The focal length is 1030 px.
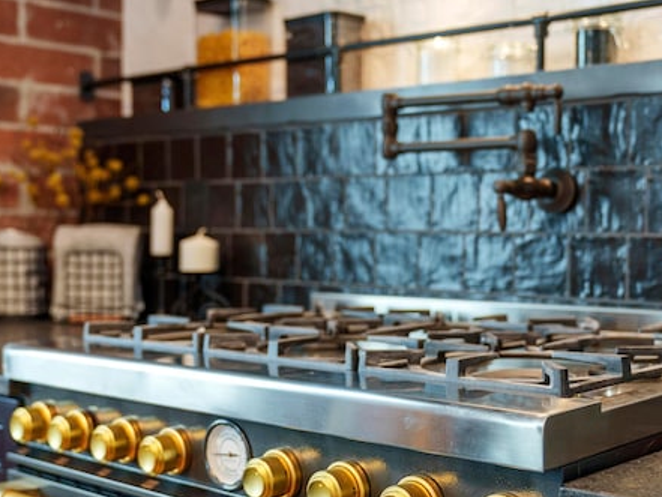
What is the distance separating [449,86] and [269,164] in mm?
566

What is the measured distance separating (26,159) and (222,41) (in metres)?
0.67

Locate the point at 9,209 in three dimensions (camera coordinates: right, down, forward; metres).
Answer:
(-0.84, -0.10, 2.73)

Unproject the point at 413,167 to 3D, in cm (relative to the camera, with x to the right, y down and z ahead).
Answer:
(17, -17, 210)

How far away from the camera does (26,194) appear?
9.10 ft

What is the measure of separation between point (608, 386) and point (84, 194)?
1.99 meters

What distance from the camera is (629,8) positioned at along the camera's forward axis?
5.76 ft

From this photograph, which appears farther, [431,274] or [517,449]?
[431,274]

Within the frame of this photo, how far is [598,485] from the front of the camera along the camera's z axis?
98 centimetres

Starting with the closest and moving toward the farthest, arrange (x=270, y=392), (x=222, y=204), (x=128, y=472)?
(x=270, y=392) < (x=128, y=472) < (x=222, y=204)

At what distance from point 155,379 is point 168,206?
123 cm

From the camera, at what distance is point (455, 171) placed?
6.65 ft

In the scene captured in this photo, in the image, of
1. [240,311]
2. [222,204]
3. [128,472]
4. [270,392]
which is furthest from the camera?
[222,204]

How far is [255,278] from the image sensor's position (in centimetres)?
245

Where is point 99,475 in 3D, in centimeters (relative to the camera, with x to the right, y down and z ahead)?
(-34, 34, 153)

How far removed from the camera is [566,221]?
1.86 meters

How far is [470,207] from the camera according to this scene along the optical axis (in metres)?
2.01

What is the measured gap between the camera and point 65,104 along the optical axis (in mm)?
2870

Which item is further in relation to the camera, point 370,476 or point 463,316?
point 463,316

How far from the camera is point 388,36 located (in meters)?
2.31

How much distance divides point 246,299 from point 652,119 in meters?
1.10

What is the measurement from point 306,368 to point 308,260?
991mm

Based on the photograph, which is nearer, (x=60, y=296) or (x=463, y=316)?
(x=463, y=316)
